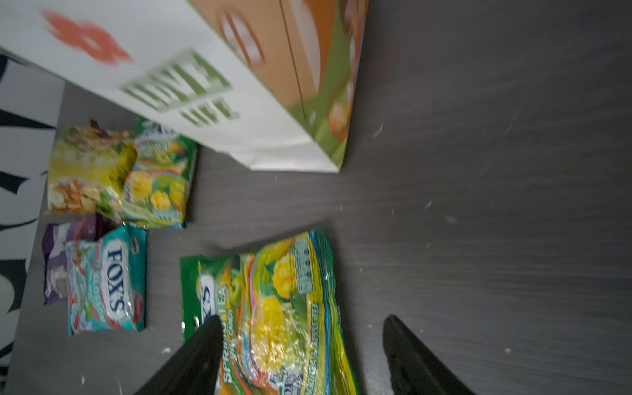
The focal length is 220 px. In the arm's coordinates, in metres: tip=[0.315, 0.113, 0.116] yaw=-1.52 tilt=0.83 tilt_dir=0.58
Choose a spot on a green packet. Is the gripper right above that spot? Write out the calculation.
Green packet: at (266, 288)
Spot straight below the gripper: (359, 290)
Error right in the picture ≈ -0.069 m
Error up in the picture ≈ 0.003 m
Picture right, in the arm's axes = (cos(yaw), sin(yaw)) = (cos(-1.52), sin(-1.52)) = (0.051, -0.999)
Picture up, in the arm's axes = (-sin(yaw), cos(yaw)) = (0.999, 0.051)
Move = error right · picture right + error up · picture up = -0.069 · (0.051, -0.999) + 0.003 · (0.999, 0.051) = (-0.001, 0.069) m
Goal = tip + move = (0.315, 0.113) + (-0.001, 0.069) = (0.314, 0.182) m
Distance to move = √((-0.001)² + 0.069²) = 0.069 m
Lined up (within 0.02 m)? 0.069 ≥ 0.02, so no
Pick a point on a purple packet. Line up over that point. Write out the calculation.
Purple packet: at (89, 228)
Spot straight below the gripper: (359, 290)
Error right in the picture ≈ -0.420 m
Error up in the picture ≈ 0.068 m
Picture right, in the arm's axes = (cos(yaw), sin(yaw)) = (cos(-1.52), sin(-1.52)) = (0.051, -0.999)
Picture up, in the arm's axes = (-sin(yaw), cos(yaw)) = (0.999, 0.051)
Move = error right · picture right + error up · picture up = -0.420 · (0.051, -0.999) + 0.068 · (0.999, 0.051) = (0.047, 0.423) m
Goal = tip + move = (0.315, 0.113) + (0.047, 0.423) = (0.362, 0.536) m
Distance to move = √(0.047² + 0.423²) = 0.426 m
Already lined up (within 0.02 m)? 0.426 ≥ 0.02, so no
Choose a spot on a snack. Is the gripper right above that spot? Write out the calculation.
Snack: at (106, 264)
Spot straight below the gripper: (359, 290)
Error right in the picture ≈ -0.316 m
Error up in the picture ≈ 0.018 m
Picture right, in the arm's axes = (cos(yaw), sin(yaw)) = (cos(-1.52), sin(-1.52)) = (0.051, -0.999)
Picture up, in the arm's axes = (-sin(yaw), cos(yaw)) = (0.999, 0.051)
Move = error right · picture right + error up · picture up = -0.316 · (0.051, -0.999) + 0.018 · (0.999, 0.051) = (0.002, 0.317) m
Goal = tip + move = (0.315, 0.113) + (0.002, 0.317) = (0.317, 0.430) m
Distance to move = √(0.002² + 0.317²) = 0.317 m
Lined up (within 0.02 m)? 0.317 ≥ 0.02, so no
